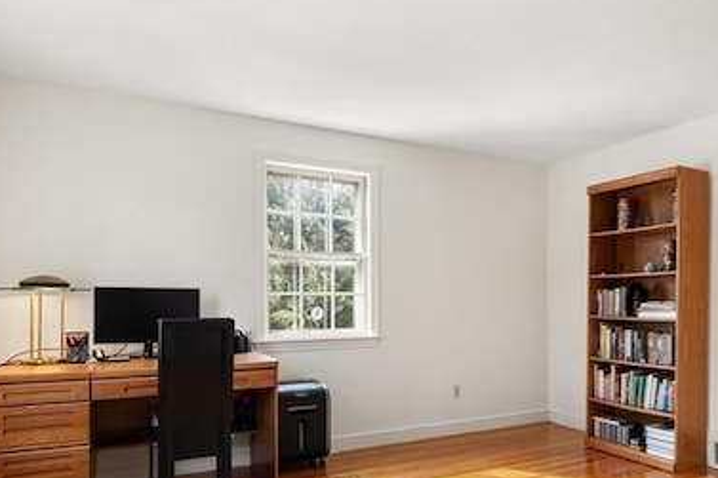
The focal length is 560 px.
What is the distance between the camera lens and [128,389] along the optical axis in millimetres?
3074

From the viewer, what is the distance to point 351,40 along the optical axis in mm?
2984

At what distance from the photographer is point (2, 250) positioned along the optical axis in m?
3.61

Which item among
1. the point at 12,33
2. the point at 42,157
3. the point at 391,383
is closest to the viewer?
the point at 12,33

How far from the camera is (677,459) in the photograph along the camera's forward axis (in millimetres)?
3412

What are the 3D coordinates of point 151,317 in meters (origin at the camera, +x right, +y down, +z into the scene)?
(-1.24, 0.49, 3.61)

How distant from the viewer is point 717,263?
12.0 ft

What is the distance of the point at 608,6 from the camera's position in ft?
8.22

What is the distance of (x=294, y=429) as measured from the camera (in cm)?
377

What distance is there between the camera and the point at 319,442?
382 centimetres

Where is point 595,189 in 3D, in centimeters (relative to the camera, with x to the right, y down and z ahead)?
(188, -39, 433)

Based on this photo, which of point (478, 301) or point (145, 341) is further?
point (478, 301)

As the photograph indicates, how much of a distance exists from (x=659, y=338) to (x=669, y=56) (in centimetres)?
195

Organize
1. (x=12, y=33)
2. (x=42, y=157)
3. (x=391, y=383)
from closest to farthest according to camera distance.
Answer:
(x=12, y=33)
(x=42, y=157)
(x=391, y=383)

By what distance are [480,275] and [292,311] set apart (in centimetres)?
171

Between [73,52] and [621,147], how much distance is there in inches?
151

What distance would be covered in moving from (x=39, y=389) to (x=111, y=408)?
73cm

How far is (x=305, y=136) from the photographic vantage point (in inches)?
175

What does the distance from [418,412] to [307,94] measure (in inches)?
102

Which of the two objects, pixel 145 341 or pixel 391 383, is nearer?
pixel 145 341

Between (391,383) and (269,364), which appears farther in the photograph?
(391,383)

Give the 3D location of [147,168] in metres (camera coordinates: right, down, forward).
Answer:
(-1.35, -0.43, 3.97)

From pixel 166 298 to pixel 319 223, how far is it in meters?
1.32
